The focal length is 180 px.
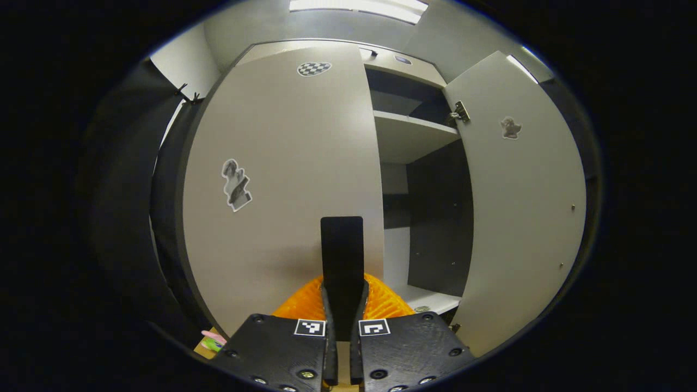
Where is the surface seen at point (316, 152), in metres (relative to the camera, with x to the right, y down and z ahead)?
(-0.032, -0.055, 0.176)

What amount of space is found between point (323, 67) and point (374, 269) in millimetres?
313

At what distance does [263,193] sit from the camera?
0.535 ft

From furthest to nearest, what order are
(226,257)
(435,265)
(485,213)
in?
(435,265) → (485,213) → (226,257)

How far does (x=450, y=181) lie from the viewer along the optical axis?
341 mm

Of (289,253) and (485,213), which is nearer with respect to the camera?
(289,253)

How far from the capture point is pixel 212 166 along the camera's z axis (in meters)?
0.154

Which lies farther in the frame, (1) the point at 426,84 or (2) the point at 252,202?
(1) the point at 426,84

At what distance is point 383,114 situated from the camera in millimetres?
250

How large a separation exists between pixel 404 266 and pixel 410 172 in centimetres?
33.9

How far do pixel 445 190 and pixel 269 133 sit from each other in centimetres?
37.3

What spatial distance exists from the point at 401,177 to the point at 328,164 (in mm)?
386

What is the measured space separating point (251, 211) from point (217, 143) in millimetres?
107

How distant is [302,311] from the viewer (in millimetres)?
77

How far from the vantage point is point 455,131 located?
0.283 m

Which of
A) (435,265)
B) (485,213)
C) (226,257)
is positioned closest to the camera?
(226,257)

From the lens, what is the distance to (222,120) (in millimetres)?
160

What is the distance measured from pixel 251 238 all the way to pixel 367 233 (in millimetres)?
120

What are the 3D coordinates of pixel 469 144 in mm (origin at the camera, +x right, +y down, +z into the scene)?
(241, -121, 268)

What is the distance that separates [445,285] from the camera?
329 millimetres

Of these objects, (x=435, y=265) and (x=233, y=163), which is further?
(x=435, y=265)

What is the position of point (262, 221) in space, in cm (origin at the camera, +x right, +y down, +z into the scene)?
(-8.6, 2.7, 16.0)

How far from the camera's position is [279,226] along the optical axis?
16.3cm
